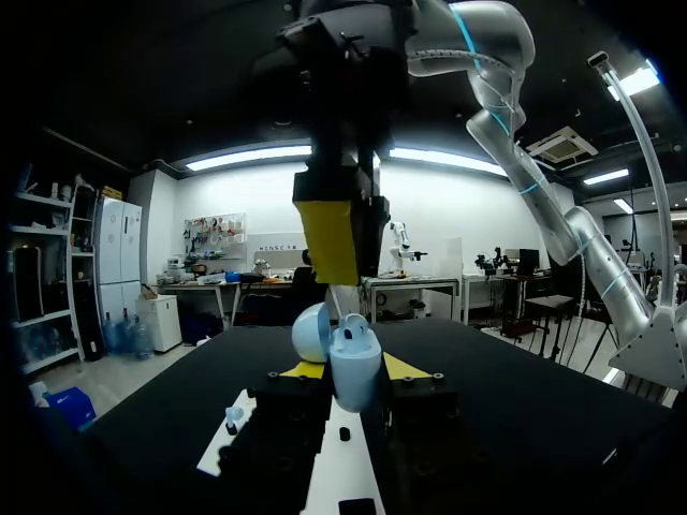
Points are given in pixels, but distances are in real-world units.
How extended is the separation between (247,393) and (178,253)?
3768mm

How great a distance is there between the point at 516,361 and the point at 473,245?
3.38 m

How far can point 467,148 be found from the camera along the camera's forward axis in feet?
9.67

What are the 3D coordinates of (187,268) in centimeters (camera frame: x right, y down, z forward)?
(-254.7, -2.1, 265.1)

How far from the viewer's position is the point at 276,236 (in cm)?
297.4

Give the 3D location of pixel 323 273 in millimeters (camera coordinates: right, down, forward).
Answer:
(-16, 1, 99)

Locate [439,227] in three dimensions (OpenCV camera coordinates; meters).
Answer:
(1.206, -0.635, 3.222)

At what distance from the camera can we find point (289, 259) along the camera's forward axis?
2.98m

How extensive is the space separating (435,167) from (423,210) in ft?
2.73

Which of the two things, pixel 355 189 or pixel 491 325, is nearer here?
pixel 355 189

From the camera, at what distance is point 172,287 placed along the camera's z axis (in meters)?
2.22

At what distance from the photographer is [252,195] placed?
9.681ft

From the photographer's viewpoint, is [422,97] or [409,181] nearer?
[422,97]

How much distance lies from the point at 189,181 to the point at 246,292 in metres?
2.35

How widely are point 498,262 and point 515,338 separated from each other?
111.8 cm

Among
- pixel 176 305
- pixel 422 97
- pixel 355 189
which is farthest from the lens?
pixel 422 97

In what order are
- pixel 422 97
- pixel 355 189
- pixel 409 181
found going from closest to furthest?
pixel 355 189
pixel 422 97
pixel 409 181

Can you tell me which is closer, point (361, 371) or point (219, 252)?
point (361, 371)

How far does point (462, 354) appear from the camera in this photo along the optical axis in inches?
15.42

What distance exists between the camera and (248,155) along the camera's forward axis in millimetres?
2499

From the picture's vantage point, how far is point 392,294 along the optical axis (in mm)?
3168

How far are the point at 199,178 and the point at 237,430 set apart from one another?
13.293ft

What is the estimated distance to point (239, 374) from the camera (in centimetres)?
31.4
